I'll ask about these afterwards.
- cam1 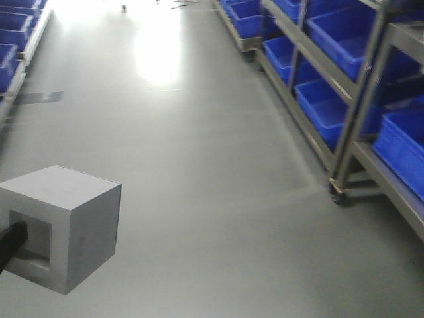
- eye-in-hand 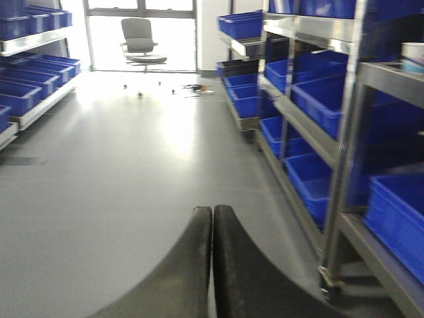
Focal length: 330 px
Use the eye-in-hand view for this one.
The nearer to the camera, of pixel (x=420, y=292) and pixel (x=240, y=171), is pixel (x=420, y=292).
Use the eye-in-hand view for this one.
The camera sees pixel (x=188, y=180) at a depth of 6.9 ft.
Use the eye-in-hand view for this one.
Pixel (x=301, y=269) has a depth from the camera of 4.6 ft.
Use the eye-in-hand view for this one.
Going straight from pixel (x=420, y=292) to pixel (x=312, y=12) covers 3.7 ft.
